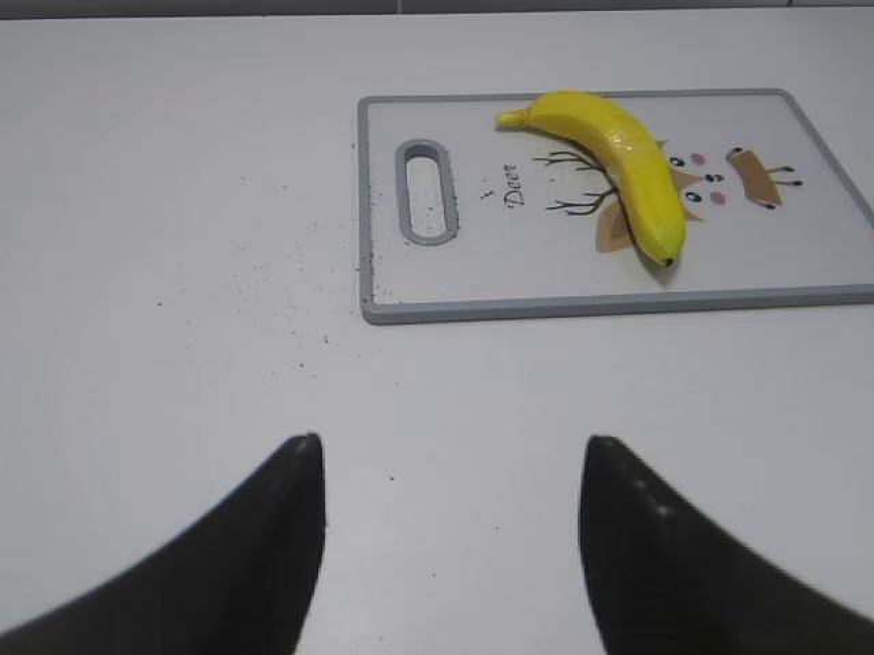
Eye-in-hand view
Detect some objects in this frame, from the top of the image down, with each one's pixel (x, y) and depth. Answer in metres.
1. yellow banana: [632, 160], 0.456 m
2. gray cutting board: [773, 217], 0.466 m

